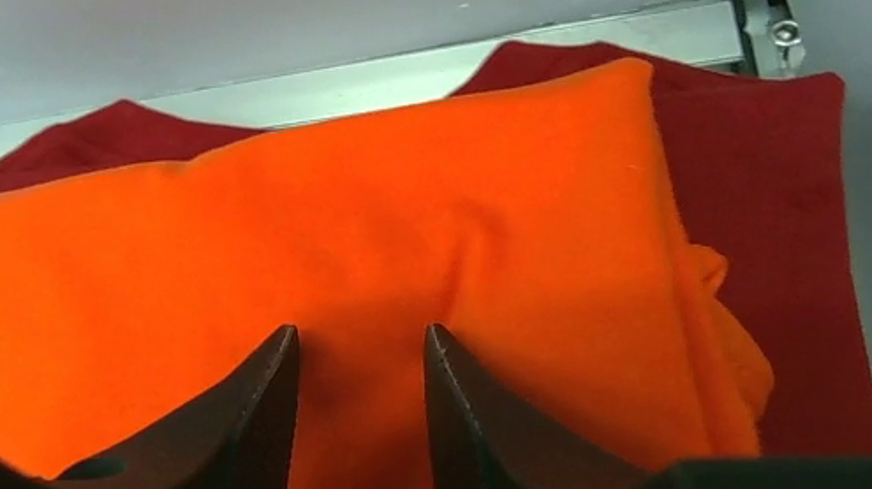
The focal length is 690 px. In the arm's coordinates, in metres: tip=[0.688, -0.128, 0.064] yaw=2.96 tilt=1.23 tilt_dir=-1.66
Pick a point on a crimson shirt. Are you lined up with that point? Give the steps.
Crimson shirt: pixel (809, 227)
Where the gripper would land if it went straight down: (360, 342)
Error right in the picture ≈ 0.100 m
Error up in the picture ≈ 0.026 m
Picture right, in the arm's axes = (cos(yaw), sin(yaw)) = (cos(2.96), sin(2.96)) = (-0.984, 0.181)
Picture up, in the arm's axes = (-sin(yaw), cos(yaw)) = (-0.181, -0.984)
Move = error right × picture right + error up × picture up = 0.100 × (-0.984, 0.181) + 0.026 × (-0.181, -0.984) = (-0.103, -0.007) m
Target = tip + move = (0.688, -0.128) + (-0.103, -0.007) = (0.585, -0.135) m
Distance to move = √((-0.103)² + (-0.007)²) = 0.103 m
Lined up (within 0.02 m)? 0.103 ≥ 0.02, so no
